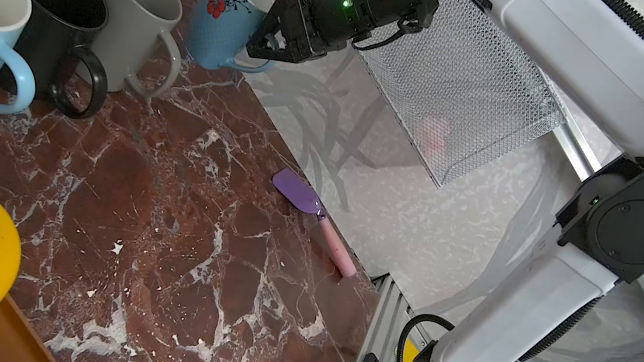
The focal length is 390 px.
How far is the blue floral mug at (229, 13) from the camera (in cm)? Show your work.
True span ≈ 8.6 cm
Edges: (193, 12), (263, 15)
Span in pixels = sqrt((263 - 193)^2 + (15 - 12)^2) = 70 px
Depth = focal length * true span / span in pixels = 390 * 8.6 / 70 = 47.9 cm
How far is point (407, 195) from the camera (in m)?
0.730
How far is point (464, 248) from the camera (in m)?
0.722
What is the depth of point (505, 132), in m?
0.552
